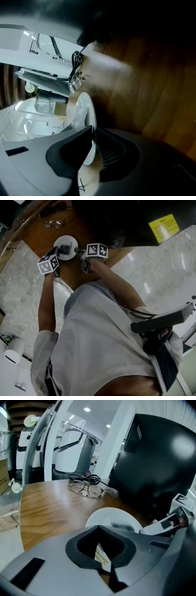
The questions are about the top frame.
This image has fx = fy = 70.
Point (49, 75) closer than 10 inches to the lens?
Nope.
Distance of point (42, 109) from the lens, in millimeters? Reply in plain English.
Looking through the camera, point (42, 109) is about 1788 millimeters away.
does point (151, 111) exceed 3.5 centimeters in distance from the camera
Yep.
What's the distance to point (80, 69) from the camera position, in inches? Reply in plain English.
From the lens, point (80, 69) is about 11.7 inches away.
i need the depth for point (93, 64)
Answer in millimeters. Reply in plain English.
Point (93, 64) lies at roughly 182 millimeters from the camera.
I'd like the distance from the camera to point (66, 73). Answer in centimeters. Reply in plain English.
The range from the camera to point (66, 73) is 95.2 centimeters.
